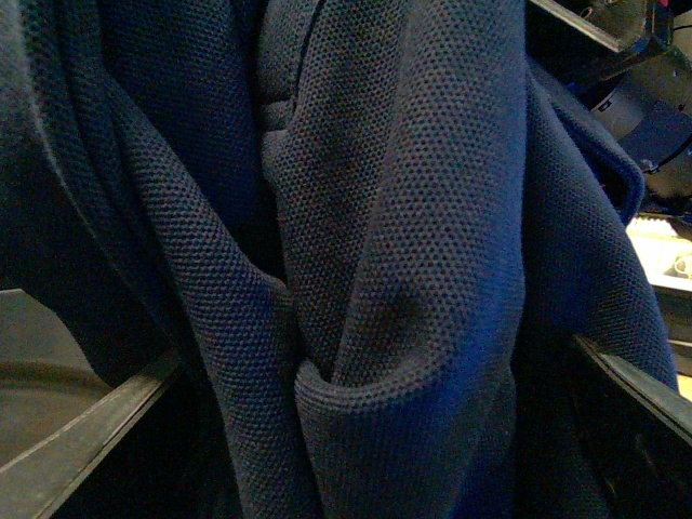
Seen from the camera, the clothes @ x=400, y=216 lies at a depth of 6 centimeters.
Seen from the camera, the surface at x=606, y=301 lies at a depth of 9 centimeters.
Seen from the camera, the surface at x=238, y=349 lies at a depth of 7 centimeters.
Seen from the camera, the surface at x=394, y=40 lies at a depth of 7 centimeters.
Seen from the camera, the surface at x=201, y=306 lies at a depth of 6 centimeters.
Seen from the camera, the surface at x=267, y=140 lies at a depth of 7 centimeters.
